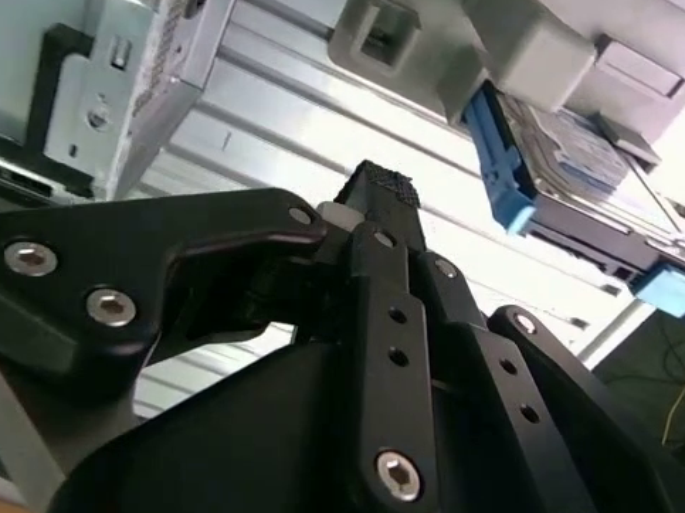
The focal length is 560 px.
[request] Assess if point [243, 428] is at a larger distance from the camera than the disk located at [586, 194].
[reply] No
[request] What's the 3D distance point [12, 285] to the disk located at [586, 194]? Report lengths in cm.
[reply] Approximately 22.4 centimeters
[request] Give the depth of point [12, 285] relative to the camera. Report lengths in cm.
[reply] Approximately 6.9 centimeters
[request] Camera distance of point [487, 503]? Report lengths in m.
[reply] Approximately 0.078 meters
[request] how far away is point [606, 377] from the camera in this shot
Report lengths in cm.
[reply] Approximately 166.1 centimeters
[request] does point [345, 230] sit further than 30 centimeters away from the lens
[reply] No
